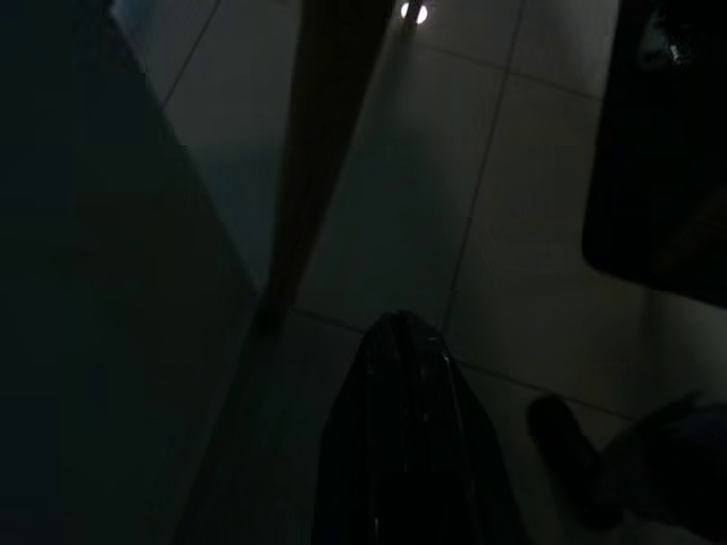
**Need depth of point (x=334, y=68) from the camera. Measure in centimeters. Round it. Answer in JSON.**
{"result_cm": 28}

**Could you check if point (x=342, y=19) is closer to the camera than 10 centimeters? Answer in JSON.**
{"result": false}

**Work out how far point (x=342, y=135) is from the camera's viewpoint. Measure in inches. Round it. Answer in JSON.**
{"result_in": 13}

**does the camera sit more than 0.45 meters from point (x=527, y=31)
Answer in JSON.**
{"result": true}

